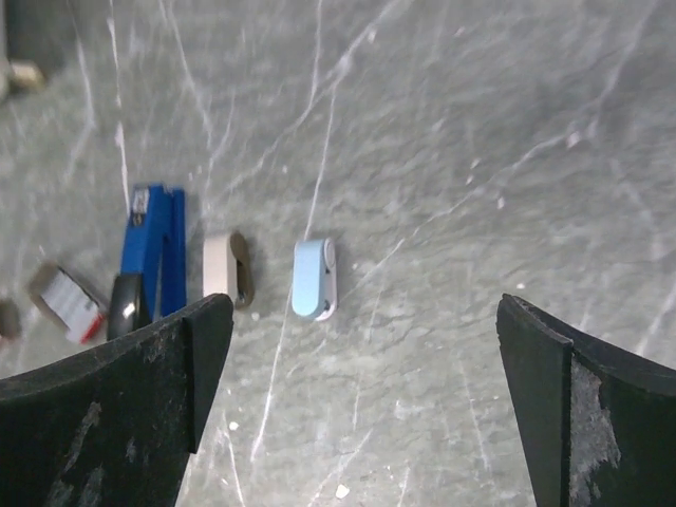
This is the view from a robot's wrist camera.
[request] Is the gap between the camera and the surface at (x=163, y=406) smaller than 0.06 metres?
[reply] No.
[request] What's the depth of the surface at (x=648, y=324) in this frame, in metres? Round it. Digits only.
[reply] 0.32
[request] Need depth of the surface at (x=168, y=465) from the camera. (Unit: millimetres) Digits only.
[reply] 110
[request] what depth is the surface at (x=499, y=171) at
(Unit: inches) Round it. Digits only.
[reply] 14
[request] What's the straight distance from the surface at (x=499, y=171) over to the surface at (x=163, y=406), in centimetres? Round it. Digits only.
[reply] 32
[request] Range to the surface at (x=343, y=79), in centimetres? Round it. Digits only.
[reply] 41
